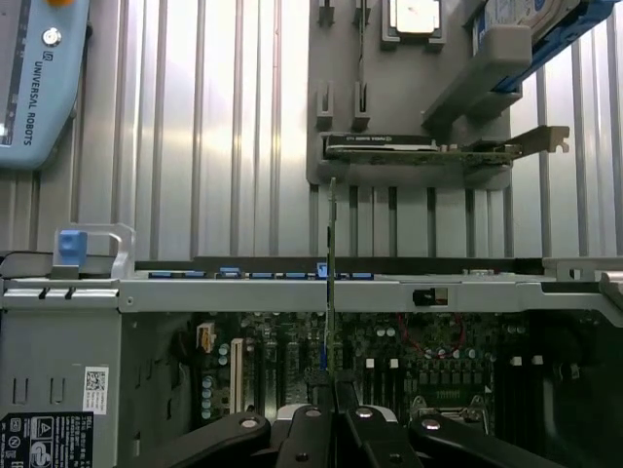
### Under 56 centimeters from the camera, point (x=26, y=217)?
Yes.

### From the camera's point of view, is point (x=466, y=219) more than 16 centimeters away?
Yes.

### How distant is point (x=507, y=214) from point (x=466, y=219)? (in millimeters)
44 millimeters.

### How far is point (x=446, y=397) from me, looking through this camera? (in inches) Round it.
14 inches.

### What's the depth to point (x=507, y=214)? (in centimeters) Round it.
39 centimeters.

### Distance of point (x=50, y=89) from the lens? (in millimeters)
351 millimeters.

